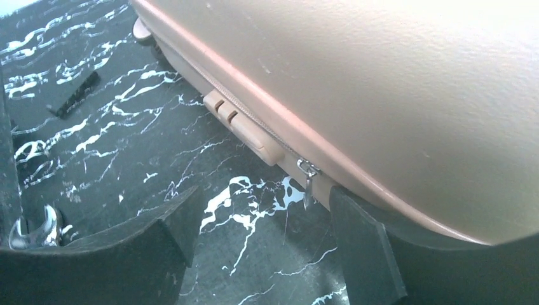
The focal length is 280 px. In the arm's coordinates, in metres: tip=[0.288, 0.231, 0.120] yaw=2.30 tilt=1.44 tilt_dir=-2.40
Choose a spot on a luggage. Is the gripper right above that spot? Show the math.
Luggage: at (381, 76)
Where the gripper would land: (280, 242)
Error right in the image ≈ 0.046 m
Error up in the image ≈ 0.007 m
Image right, in the arm's axes = (cos(yaw), sin(yaw)) = (cos(2.30), sin(2.30)) = (-0.666, 0.746)
Image up, in the arm's axes = (-sin(yaw), cos(yaw)) = (-0.746, -0.666)
Move = error right × image right + error up × image up = 0.046 × (-0.666, 0.746) + 0.007 × (-0.746, -0.666) = (-0.036, 0.030) m
Target = tip + move = (0.288, 0.231) + (-0.036, 0.030) = (0.252, 0.261) m
Distance to move = √((-0.036)² + 0.030²) = 0.047 m
Lined up (within 0.02 m)? 0.047 ≥ 0.02, so no
